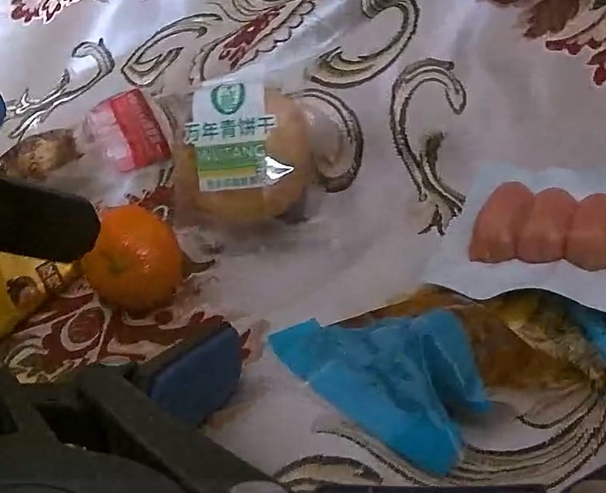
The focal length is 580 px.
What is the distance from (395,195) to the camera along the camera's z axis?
216mm

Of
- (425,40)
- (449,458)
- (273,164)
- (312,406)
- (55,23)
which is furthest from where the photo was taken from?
(55,23)

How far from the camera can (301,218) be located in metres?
0.218

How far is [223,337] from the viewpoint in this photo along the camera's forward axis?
12.9 cm

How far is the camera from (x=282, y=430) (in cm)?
13.2

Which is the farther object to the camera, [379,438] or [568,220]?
[568,220]

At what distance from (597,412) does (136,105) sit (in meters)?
0.247

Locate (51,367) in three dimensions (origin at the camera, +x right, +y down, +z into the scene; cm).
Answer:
(-9.0, 4.3, 19.1)

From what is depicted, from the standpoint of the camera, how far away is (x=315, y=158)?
219 mm

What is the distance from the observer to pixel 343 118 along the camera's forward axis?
0.717ft

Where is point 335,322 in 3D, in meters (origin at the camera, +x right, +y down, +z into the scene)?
(0.009, 0.023, 0.175)

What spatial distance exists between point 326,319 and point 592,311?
0.262ft

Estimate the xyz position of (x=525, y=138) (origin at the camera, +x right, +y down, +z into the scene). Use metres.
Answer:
(0.081, -0.039, 0.200)

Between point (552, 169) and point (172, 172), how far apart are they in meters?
0.160

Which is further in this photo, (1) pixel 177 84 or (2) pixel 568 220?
(1) pixel 177 84

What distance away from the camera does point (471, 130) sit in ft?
0.694

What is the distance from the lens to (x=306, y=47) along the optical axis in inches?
9.61

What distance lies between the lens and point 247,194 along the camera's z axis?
0.676 feet

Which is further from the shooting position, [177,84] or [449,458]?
[177,84]

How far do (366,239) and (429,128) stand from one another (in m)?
0.051

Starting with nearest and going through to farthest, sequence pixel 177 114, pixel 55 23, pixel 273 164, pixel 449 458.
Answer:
pixel 449 458 → pixel 273 164 → pixel 177 114 → pixel 55 23

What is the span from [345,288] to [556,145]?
9.1cm

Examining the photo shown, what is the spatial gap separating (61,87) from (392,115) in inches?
7.43
